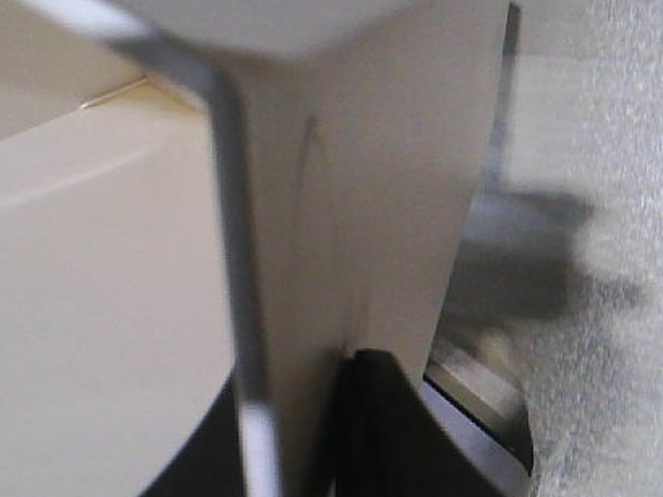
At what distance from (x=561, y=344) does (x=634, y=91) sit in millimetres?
226

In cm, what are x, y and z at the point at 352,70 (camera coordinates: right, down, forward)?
(0.3, -2.3, 10.2)

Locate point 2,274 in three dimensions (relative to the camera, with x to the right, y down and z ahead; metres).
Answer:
(-0.150, 0.012, 0.365)

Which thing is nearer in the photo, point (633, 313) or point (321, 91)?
point (321, 91)

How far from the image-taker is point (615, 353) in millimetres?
700

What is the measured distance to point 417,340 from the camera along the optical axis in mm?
227

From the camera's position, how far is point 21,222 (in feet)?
1.33

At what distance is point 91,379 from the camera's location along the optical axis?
0.30m

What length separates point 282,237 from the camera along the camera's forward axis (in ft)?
0.28

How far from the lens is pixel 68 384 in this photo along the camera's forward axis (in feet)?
0.99

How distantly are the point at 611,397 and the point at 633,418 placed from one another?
0.076 ft

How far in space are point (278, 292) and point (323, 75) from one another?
0.03m

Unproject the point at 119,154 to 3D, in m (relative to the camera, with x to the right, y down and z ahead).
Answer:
(-0.118, -0.053, 0.443)

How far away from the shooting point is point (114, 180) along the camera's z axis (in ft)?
1.40

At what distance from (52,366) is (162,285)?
0.06m

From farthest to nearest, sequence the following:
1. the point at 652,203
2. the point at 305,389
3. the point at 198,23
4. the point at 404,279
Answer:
the point at 652,203 → the point at 404,279 → the point at 305,389 → the point at 198,23

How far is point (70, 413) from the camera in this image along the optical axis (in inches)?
11.34

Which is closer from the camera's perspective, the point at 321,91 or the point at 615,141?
the point at 321,91

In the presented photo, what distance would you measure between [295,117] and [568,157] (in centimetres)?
62.9

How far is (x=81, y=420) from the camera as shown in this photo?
11.24 inches

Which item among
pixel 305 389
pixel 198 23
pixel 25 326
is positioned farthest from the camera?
pixel 25 326

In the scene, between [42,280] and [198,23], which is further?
[42,280]
